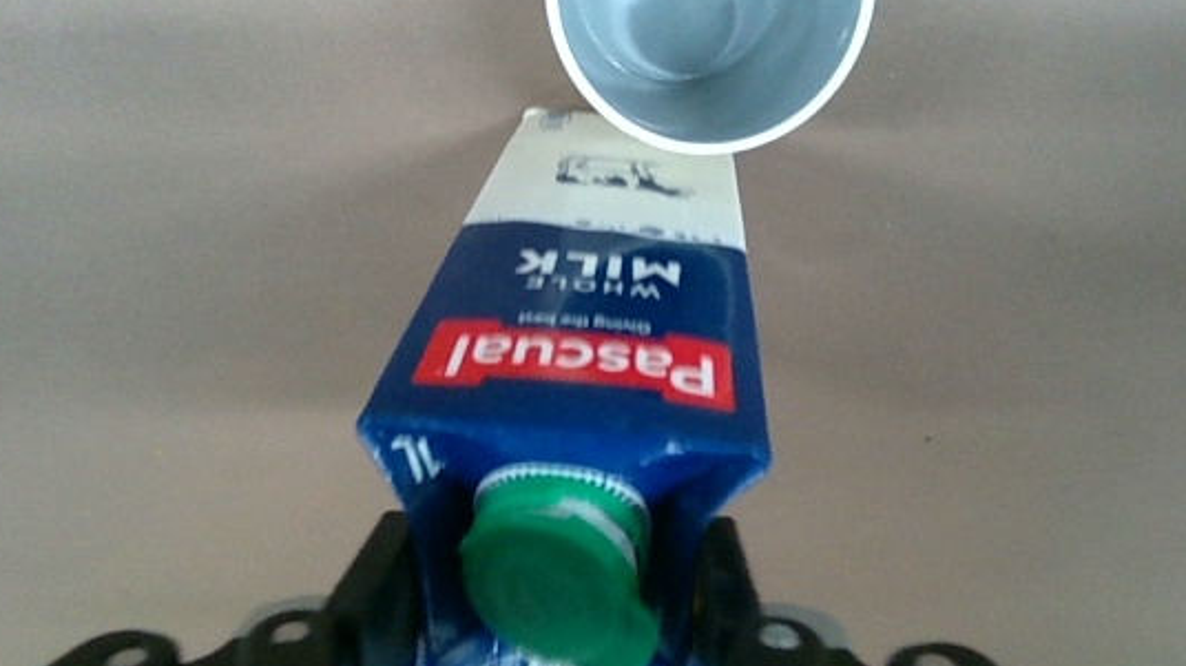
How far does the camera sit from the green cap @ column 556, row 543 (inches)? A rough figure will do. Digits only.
5
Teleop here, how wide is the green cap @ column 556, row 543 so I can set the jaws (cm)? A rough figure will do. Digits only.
3
